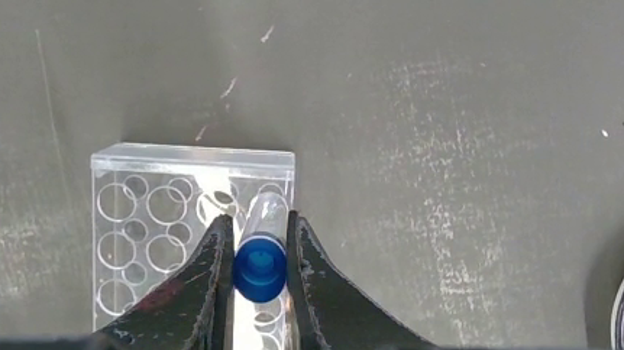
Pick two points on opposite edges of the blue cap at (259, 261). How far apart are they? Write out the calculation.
Real span ≈ 1.6 cm
Edges: (259, 233), (259, 302)
Apparent span = 302 - 233 = 69 px
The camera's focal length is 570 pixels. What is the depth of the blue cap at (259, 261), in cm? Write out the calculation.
Distance from the camera = focal length * real span / apparent span = 570 * 1.6 / 69 = 13.2 cm
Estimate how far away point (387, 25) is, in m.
0.232
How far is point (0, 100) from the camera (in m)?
0.240
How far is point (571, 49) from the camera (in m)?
0.232
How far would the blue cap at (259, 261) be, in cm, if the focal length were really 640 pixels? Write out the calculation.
Distance from the camera = focal length * real span / apparent span = 640 * 1.6 / 69 = 14.8 cm
